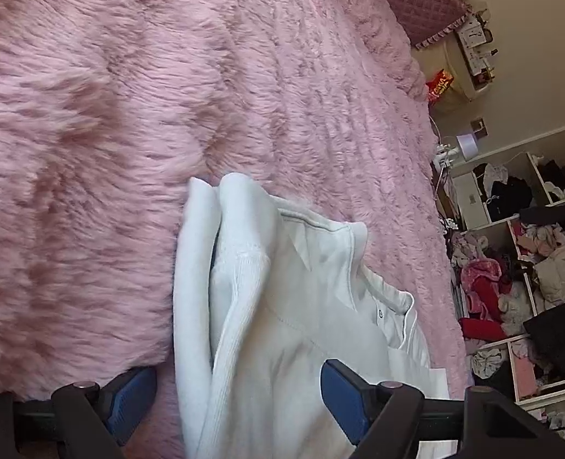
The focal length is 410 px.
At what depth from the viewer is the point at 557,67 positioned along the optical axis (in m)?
1.98

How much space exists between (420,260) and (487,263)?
1952 mm

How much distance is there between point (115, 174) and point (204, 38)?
0.16 meters

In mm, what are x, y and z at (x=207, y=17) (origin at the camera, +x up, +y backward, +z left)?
(158, -271, 51)

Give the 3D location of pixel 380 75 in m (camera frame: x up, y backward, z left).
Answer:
(0.482, -1.190, -0.311)

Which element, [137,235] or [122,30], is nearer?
[137,235]

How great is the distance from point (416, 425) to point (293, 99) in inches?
13.03

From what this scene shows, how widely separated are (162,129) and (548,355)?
219.8 cm

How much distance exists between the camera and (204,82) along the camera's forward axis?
226 mm

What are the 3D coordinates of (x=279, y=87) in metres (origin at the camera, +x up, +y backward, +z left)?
(0.125, -0.347, 0.000)

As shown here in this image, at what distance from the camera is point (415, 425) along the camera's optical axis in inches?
3.16

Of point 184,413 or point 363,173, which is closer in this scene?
point 184,413

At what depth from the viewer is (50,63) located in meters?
0.13

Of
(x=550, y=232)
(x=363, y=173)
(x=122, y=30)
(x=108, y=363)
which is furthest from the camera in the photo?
(x=550, y=232)

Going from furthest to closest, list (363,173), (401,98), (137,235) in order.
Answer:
(401,98) > (363,173) > (137,235)

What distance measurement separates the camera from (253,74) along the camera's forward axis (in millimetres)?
306

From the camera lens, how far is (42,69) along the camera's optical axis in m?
0.12

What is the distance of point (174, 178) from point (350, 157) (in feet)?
1.15

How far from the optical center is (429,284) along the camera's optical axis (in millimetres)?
679

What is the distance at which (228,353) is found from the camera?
133 mm

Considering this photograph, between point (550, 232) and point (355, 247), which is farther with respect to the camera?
point (550, 232)

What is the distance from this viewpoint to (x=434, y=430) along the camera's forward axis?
0.09m

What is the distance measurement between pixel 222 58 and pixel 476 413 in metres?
0.26
